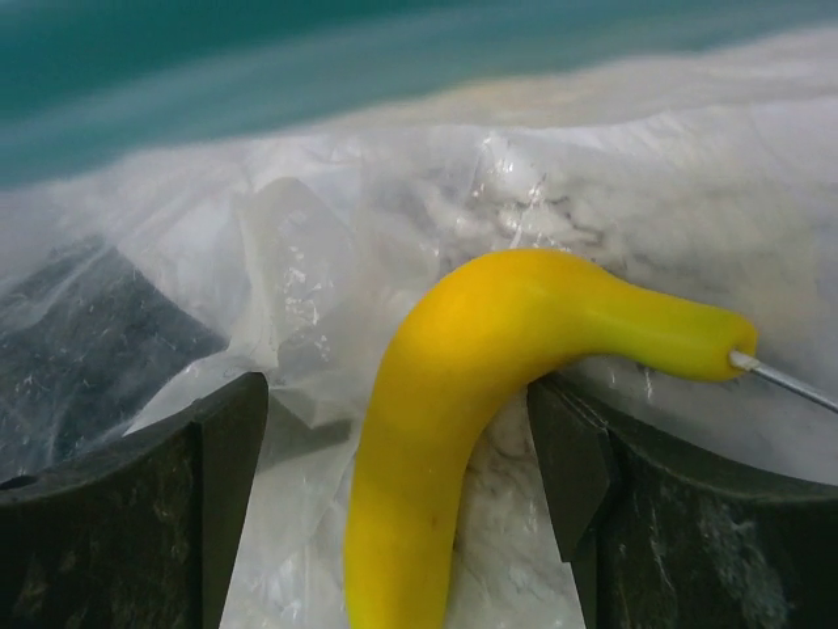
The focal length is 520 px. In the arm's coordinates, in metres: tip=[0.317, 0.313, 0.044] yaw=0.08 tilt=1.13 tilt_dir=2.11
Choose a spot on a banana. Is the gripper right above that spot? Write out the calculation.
Banana: pixel (445, 431)
Where the gripper would land: (397, 380)
Offset right in the picture ≈ 0.015 m
Offset up in the picture ≈ -0.013 m
Picture right, in the arm's axes = (cos(yaw), sin(yaw)) = (cos(0.08), sin(0.08)) = (0.997, 0.080)
Picture up, in the arm's axes = (-sin(yaw), cos(yaw)) = (-0.080, 0.997)
Move = offset right * picture right + offset up * picture up = 0.015 * (0.997, 0.080) + (-0.013) * (-0.080, 0.997) = (0.016, -0.012) m
Target = tip + move = (0.317, 0.313) + (0.016, -0.012) = (0.333, 0.301) m
Length of the move = sqrt(0.016^2 + (-0.012)^2) = 0.02000 m
Lined up (within 0.02 m)? 0.02000 >= 0.02, so no
